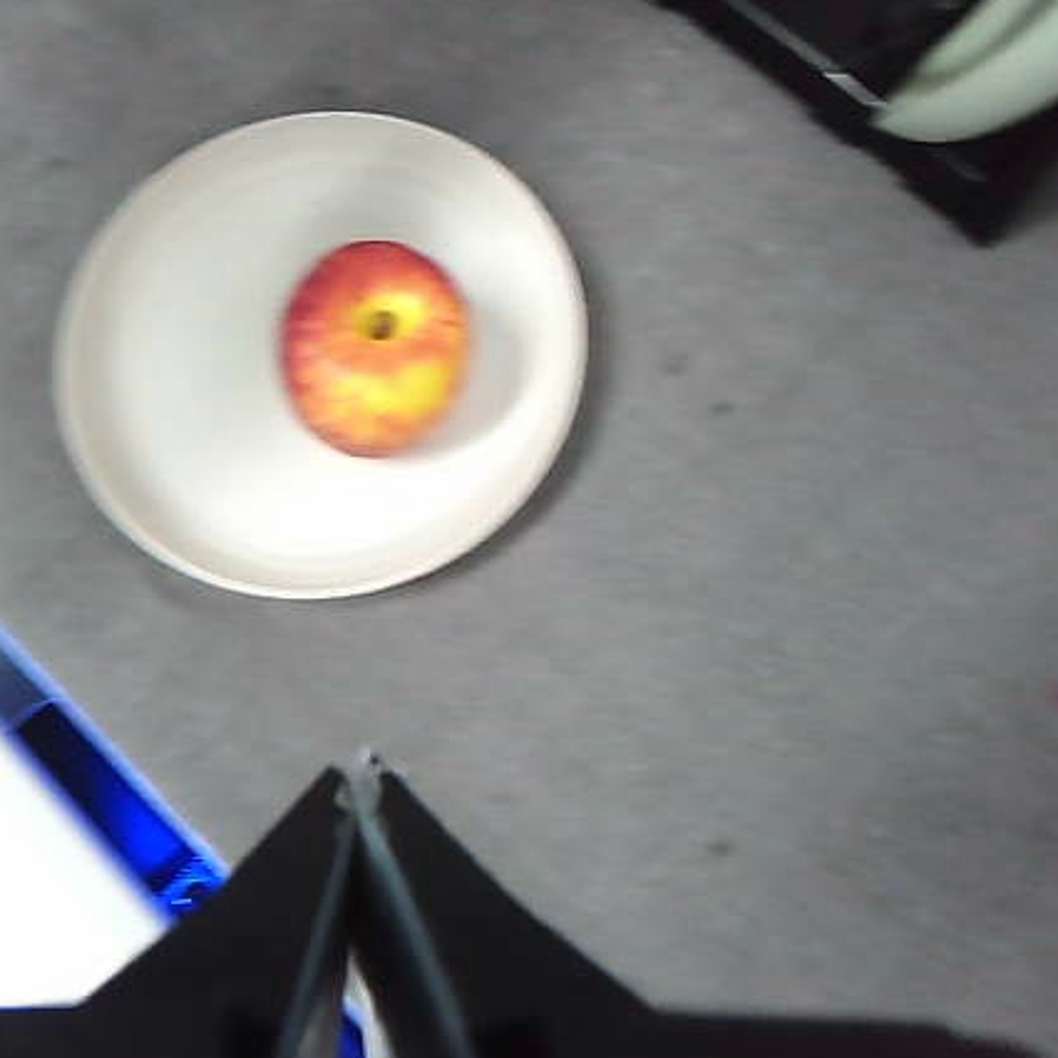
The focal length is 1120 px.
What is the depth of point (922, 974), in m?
0.378
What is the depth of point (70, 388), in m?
0.437
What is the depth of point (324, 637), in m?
0.427
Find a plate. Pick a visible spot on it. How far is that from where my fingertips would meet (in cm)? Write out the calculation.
Where the fingertips would meet: at (368, 791), depth ~ 13.4 cm
Plate: at (197, 460), depth ~ 44.3 cm
Ahead = object depth - fingertip depth = 44.3 - 13.4 = 30.9 cm
Right of the fingertips ~ -6.8 cm
Down from the fingertips ~ -7.1 cm
Straight-line distance = sqrt(ahead**2 + right**2 + down**2) = sqrt(30.9**2 + (-6.8)**2 + (-7.1)**2) = 32.4 cm
